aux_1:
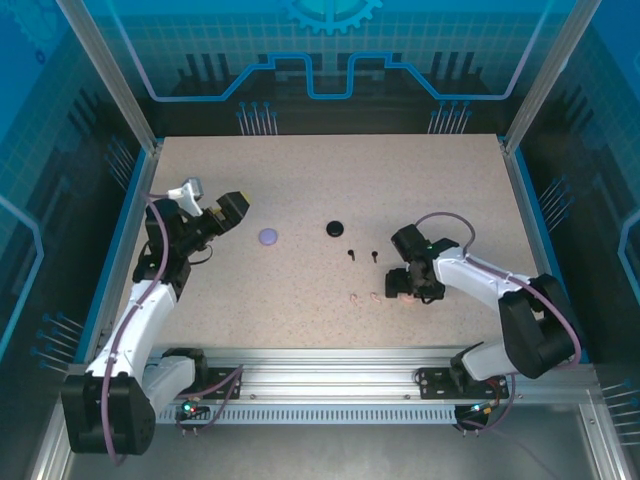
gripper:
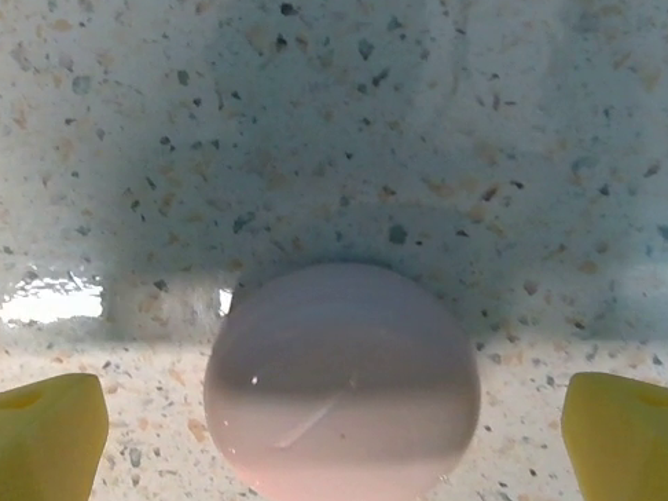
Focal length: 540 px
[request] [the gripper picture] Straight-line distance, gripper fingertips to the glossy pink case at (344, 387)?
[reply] 0.4 centimeters
